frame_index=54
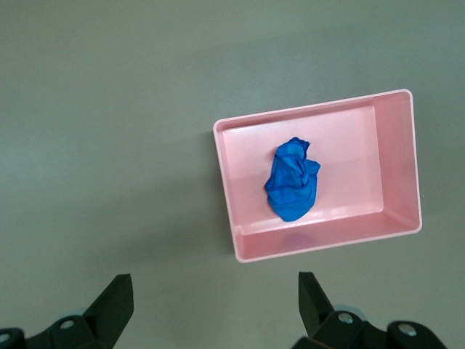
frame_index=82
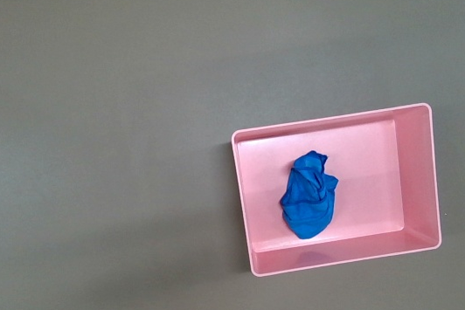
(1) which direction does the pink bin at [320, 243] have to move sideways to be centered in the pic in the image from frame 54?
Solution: left
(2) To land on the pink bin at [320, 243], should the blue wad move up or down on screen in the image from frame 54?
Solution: down
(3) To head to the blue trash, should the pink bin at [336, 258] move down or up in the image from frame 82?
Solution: up
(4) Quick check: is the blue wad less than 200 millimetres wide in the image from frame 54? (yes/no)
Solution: yes
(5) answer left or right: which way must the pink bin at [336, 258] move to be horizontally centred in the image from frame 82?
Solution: left
